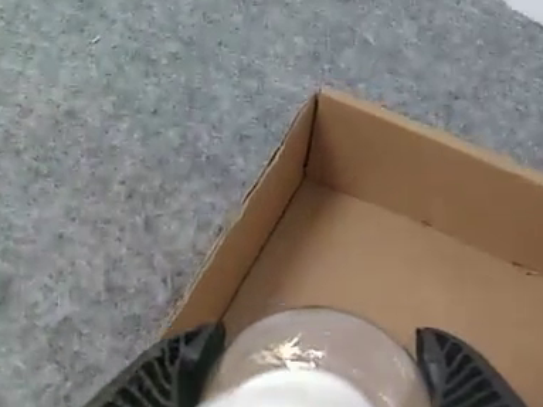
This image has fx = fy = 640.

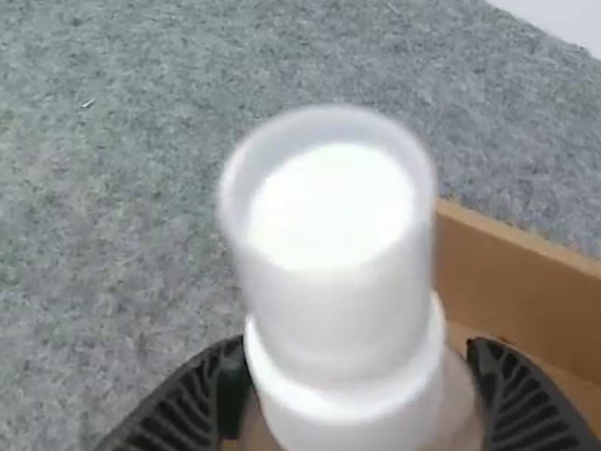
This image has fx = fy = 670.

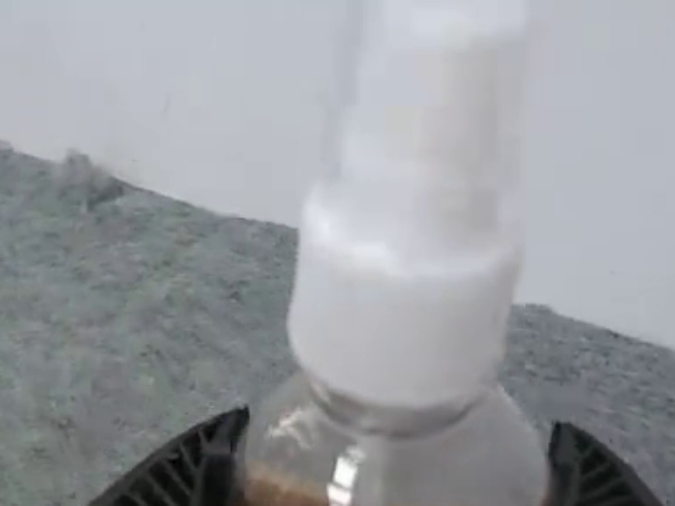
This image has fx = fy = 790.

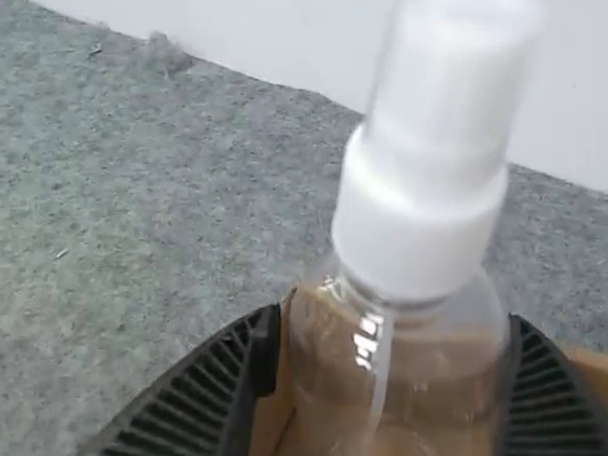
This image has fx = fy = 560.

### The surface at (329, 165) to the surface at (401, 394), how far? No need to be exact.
179 millimetres

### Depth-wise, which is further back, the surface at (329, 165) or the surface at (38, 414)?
The surface at (329, 165)

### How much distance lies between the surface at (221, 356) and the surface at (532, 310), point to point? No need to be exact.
142 millimetres

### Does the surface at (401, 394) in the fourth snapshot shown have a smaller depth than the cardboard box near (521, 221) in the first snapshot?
Yes

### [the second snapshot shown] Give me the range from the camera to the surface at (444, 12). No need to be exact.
289 millimetres

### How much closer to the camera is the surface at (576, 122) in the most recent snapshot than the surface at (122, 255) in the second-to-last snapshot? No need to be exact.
69 millimetres

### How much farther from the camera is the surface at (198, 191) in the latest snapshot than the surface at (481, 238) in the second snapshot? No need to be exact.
91 millimetres

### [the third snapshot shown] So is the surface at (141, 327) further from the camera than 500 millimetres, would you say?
No

